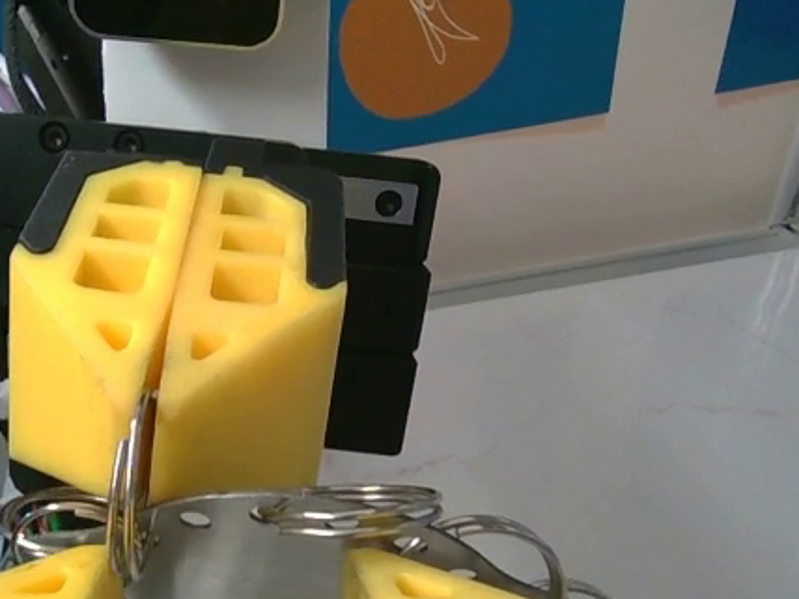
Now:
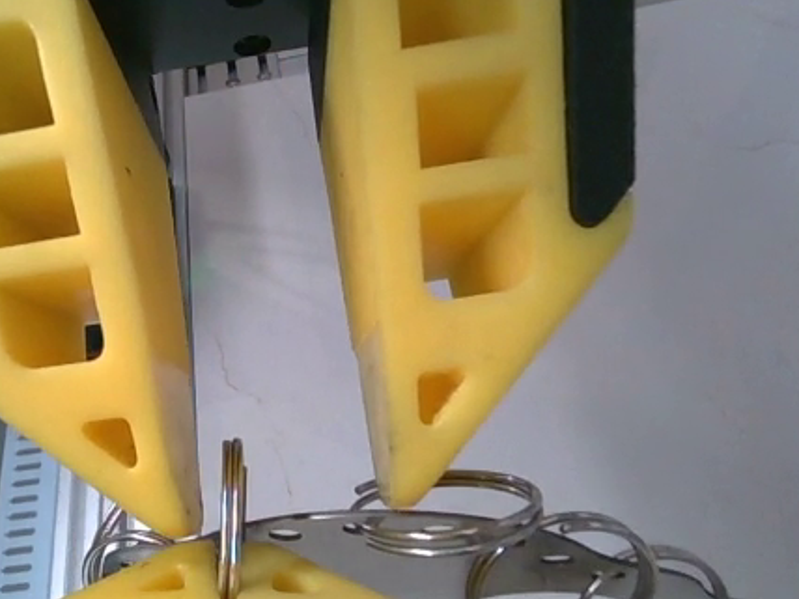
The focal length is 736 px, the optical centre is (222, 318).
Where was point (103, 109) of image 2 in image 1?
moved
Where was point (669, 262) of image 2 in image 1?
[598, 513]
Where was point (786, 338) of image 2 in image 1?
[713, 586]
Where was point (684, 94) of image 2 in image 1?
[593, 362]
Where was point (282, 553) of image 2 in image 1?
on the gripper
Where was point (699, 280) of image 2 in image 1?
[627, 530]
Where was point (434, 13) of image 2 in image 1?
moved
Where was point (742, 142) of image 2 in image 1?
[647, 405]
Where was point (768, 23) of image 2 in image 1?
[653, 306]
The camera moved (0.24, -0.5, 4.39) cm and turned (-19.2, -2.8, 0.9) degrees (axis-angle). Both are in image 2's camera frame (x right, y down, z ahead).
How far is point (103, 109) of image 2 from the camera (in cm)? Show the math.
Same point in image 1: it moved, so can't triangulate
Estimated depth ≈ 7.5 cm
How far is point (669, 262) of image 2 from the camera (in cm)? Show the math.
Same point in image 1: (598, 513)
Lens distortion: small
With the camera's turn undone = (598, 513) rotated by (19.2, 2.8, -0.9) degrees = (634, 257)
Disparity in x = 634 − 669 = -35 px
Pixels from centre = 634 − 222 = 412 px
Depth = (focal length × move right − pixels from centre × move ahead) ÷ disparity = (736 × 0.24 − 412 × 4.39) ÷ (-35) = (176.64 − 1808.68) ÷ (-35) = -1632.04 ÷ (-35) = 46.6 cm
